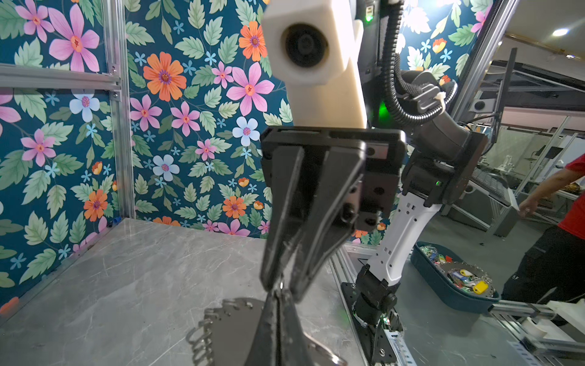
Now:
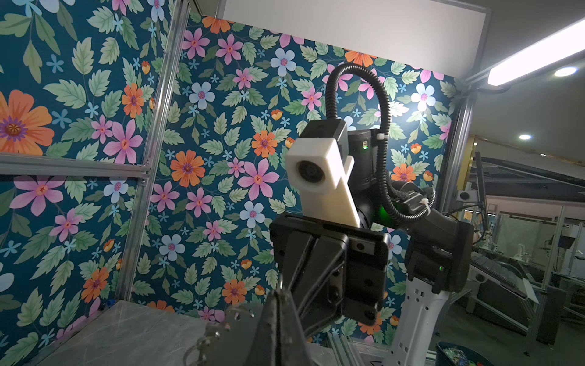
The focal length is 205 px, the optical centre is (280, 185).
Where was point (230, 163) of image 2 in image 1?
[214, 69]
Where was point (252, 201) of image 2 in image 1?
[245, 117]
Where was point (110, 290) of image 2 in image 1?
[114, 209]
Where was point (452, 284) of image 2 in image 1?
[446, 197]
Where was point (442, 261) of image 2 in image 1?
[441, 176]
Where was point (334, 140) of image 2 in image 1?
moved
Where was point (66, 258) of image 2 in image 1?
[54, 182]
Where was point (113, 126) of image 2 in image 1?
[51, 15]
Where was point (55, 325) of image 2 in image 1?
[68, 242]
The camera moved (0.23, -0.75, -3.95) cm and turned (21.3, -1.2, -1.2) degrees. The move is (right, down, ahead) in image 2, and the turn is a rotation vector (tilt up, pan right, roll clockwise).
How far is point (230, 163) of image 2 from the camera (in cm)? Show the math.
Same point in image 1: (214, 69)
Lens distortion: small, but non-square pixels can throw off triangulation
Estimated depth ≈ 71.4 cm
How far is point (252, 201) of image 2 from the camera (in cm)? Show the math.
Same point in image 1: (245, 117)
Lens distortion: small
Corrected for the turn = (245, 117) rotated by (-21.3, 1.2, 1.2) degrees = (252, 195)
Shift in y = 195 - 201 = -6 px, too small to triangulate
Estimated depth ≈ 72.1 cm
